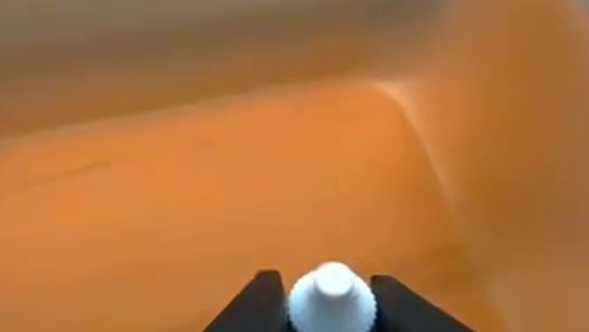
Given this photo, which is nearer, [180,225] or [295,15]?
[180,225]

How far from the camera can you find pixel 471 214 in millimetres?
160

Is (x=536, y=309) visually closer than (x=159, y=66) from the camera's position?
Yes

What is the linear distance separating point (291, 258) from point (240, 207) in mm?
21

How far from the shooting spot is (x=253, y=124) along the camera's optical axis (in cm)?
17.3

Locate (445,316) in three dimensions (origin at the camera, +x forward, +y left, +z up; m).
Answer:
(0.085, -0.023, -0.023)

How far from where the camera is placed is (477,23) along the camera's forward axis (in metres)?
0.157

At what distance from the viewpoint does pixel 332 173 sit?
0.165 metres

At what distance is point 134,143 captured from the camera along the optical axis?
167 millimetres

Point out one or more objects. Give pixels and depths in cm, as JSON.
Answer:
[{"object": "orange bin", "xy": [71, 186], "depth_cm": 15.8}]

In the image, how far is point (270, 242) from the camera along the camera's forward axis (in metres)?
0.153

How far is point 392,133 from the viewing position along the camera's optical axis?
175 millimetres

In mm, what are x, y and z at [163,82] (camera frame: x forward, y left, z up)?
(177, 40, 25)

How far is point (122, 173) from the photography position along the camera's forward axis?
16.1cm

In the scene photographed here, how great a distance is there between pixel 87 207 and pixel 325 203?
0.215 feet

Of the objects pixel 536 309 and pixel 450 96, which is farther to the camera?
pixel 450 96

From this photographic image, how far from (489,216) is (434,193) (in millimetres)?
16
